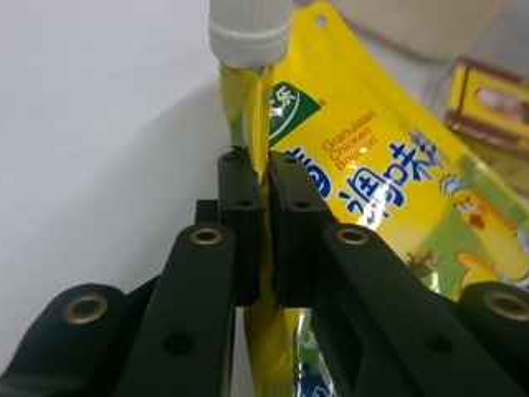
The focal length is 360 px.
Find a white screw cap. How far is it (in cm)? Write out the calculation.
Pixel: (248, 22)
Endpoints: (210, 33), (288, 33)
Size in the image = 288 − 210 = 78 px
Real size ≈ 1.9 cm
Depth = focal length × real size / size in the image = 360 × 1.9 / 78 = 8.8 cm
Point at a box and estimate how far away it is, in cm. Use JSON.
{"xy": [514, 116], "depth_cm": 16.8}
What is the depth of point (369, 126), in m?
0.13
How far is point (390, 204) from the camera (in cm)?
11.3
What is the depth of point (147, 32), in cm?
21.3
